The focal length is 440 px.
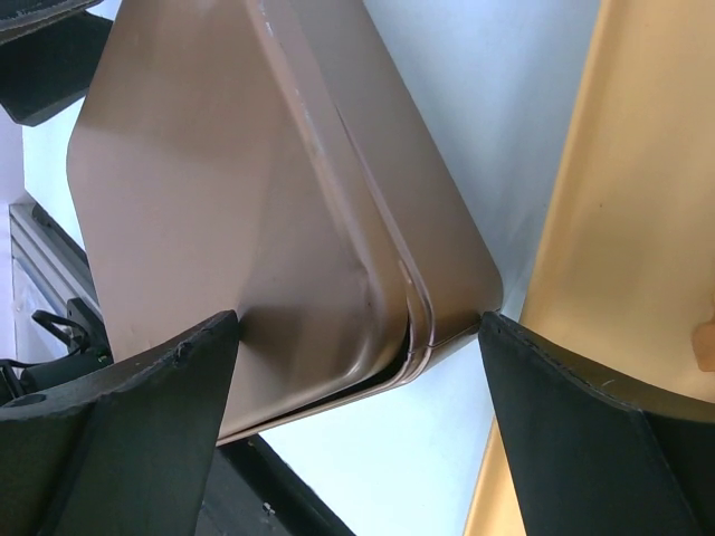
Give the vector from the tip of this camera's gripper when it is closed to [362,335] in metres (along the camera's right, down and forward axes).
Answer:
(0.001, 0.000, -0.033)

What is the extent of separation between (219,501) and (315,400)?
0.233 metres

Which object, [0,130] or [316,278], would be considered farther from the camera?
[0,130]

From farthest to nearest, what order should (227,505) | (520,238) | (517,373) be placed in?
(227,505)
(520,238)
(517,373)

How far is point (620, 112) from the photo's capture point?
0.421 feet

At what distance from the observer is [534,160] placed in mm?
150

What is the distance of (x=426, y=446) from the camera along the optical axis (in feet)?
0.637

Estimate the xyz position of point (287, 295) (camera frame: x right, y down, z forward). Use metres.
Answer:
(-0.023, 0.008, 0.135)

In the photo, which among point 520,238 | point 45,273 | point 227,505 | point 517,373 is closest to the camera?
point 517,373

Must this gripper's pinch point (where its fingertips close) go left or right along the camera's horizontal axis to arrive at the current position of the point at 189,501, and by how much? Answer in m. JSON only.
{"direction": "left", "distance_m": 0.042}

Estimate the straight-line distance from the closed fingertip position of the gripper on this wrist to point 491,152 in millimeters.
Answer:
78

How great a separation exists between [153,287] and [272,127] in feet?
0.349

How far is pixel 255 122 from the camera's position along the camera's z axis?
0.136m

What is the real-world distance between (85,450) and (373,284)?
70 millimetres

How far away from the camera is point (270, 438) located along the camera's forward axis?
267 millimetres

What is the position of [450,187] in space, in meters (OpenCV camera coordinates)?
(0.032, -0.030, 0.156)

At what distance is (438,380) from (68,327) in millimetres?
410

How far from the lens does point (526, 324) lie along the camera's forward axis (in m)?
0.152

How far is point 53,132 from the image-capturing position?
0.424m

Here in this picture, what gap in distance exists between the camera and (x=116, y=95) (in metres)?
0.199

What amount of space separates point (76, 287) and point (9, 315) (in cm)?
26.6

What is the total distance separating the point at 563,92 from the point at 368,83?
64 millimetres

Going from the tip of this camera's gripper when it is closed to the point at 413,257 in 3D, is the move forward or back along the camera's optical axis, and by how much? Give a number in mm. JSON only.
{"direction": "back", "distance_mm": 28}

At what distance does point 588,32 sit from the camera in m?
0.135

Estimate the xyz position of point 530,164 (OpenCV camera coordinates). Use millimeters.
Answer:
(58, -37, 151)

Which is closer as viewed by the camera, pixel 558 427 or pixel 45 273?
pixel 558 427

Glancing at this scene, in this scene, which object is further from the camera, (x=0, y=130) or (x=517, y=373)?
(x=0, y=130)
